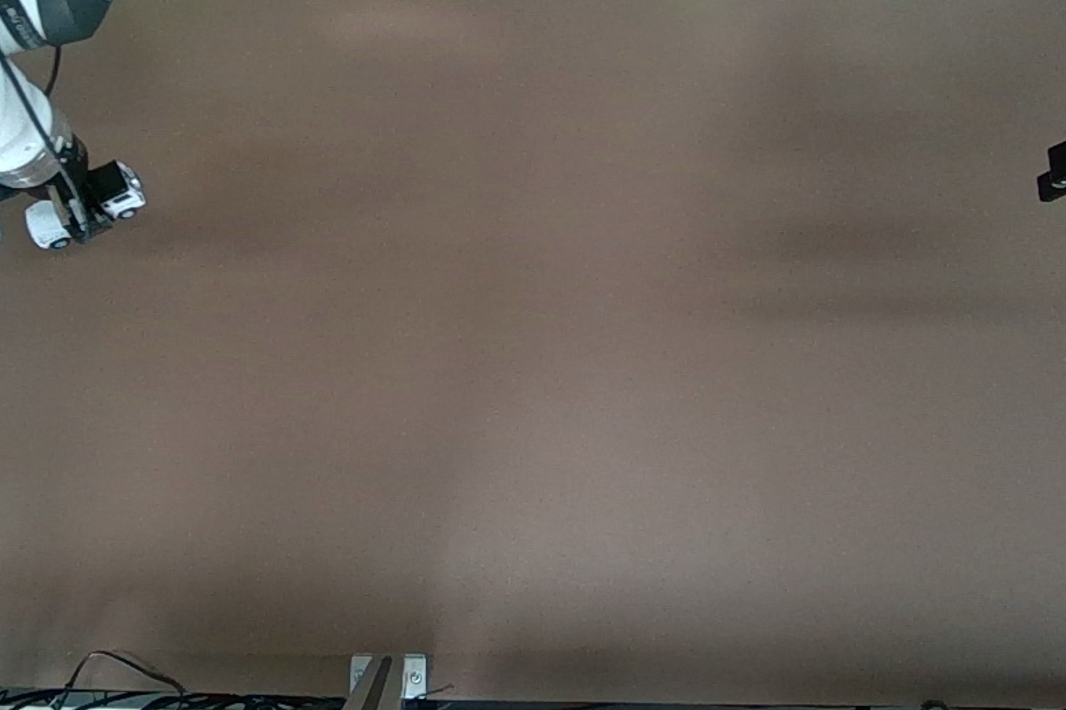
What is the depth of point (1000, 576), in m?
0.996
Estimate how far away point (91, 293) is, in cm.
110.0
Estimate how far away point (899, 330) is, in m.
1.081
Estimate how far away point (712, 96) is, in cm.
118.3
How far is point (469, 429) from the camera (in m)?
1.044
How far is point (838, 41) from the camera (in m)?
1.208
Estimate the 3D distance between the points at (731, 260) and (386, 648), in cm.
61.7
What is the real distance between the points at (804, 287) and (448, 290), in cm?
43.7
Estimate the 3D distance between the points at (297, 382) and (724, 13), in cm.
75.6
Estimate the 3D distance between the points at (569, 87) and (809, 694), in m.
0.765
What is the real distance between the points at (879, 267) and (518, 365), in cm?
46.9
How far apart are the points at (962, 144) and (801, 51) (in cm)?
23.5
